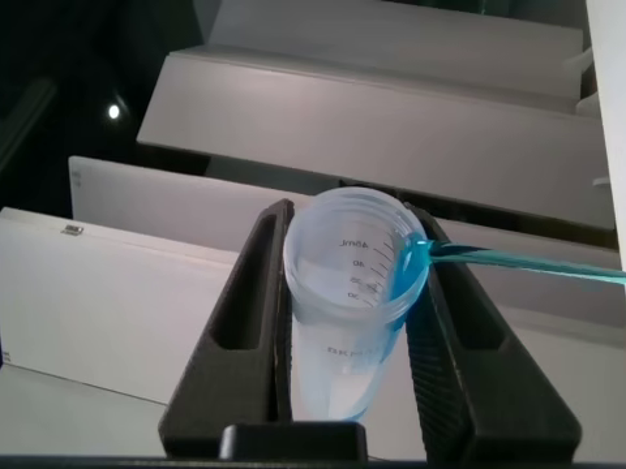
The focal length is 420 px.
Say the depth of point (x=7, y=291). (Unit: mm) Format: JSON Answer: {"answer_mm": 1069}
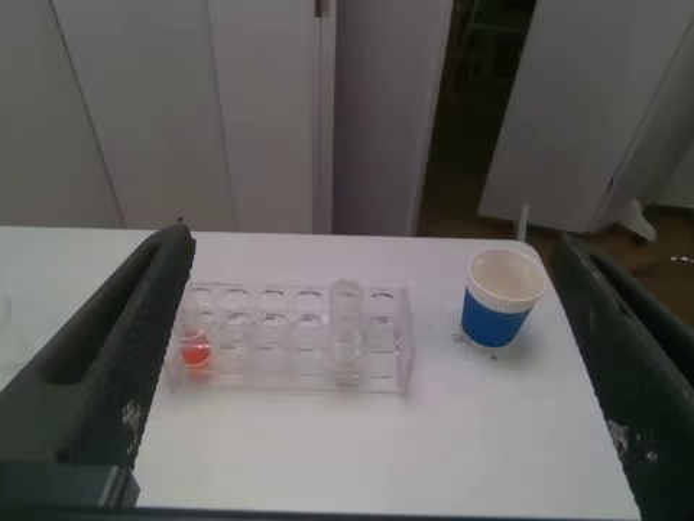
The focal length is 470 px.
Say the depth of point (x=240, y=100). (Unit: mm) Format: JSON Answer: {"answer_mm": 1231}
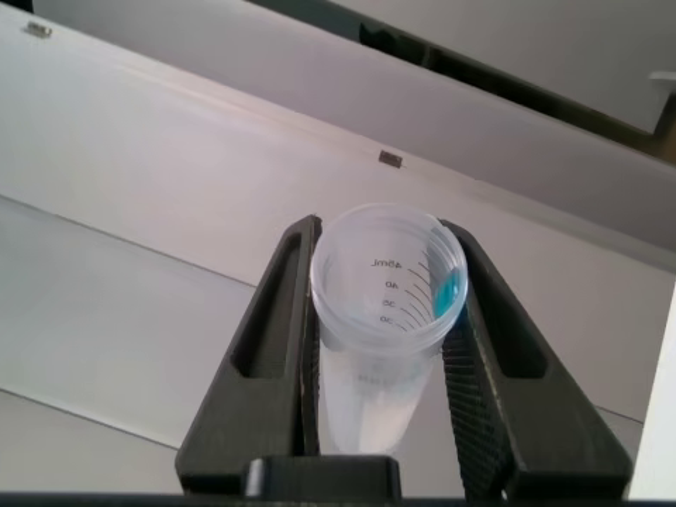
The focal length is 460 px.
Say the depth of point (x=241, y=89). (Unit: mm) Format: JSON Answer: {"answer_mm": 1079}
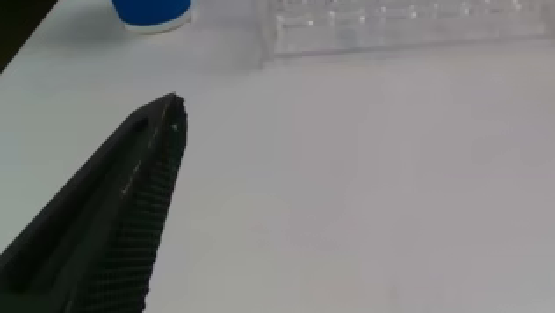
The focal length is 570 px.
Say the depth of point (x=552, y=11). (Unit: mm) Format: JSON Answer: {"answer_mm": 380}
